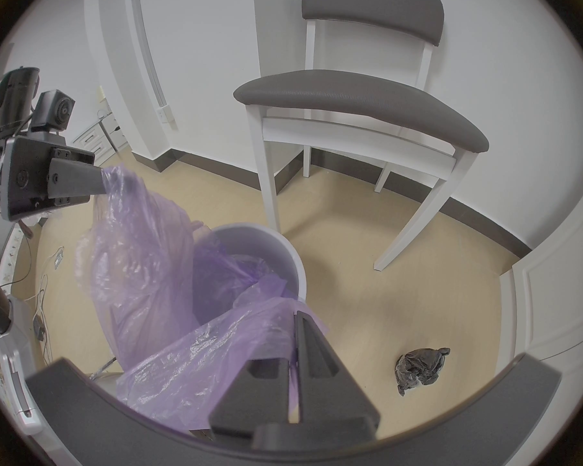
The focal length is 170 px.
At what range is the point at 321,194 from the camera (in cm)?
67.7

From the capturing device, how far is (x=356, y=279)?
472 mm

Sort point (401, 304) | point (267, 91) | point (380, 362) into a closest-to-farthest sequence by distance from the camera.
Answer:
point (267, 91) → point (380, 362) → point (401, 304)

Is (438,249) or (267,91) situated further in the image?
(438,249)

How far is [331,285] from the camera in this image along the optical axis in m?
0.47

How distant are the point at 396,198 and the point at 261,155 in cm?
63.4

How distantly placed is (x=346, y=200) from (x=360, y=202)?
5.9 cm

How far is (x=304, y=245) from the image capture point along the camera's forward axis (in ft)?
1.79

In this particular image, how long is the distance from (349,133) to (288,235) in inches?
15.90

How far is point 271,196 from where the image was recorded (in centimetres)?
37.3

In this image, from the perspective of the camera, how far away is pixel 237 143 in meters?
0.56

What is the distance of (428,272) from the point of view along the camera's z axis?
46.1 cm

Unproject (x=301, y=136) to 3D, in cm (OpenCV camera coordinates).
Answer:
(1.6, -14.9, 23.5)

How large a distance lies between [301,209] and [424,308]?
0.54 meters

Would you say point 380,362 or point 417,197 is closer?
point 380,362

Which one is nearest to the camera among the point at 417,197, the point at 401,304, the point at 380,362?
the point at 380,362

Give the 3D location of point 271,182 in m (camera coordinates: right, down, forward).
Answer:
(-0.043, -0.107, 0.345)

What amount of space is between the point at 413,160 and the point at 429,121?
7.2 centimetres

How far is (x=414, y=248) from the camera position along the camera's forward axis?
515mm

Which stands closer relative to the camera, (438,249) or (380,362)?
(380,362)

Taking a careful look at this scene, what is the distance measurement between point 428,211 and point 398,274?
0.28 metres

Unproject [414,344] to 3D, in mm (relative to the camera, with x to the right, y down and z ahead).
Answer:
(343, 314, 348)

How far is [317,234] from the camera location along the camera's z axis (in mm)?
566
